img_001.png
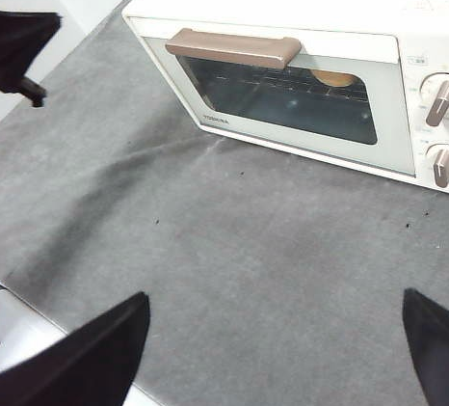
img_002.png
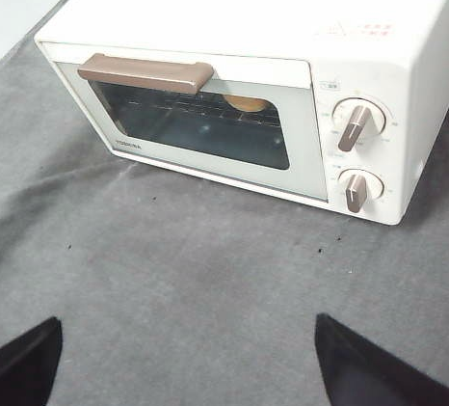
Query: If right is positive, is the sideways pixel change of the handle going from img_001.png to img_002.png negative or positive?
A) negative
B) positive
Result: A)
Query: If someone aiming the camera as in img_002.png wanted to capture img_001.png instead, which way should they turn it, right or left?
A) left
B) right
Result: A)
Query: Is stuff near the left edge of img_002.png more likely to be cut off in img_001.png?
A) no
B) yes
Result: A)
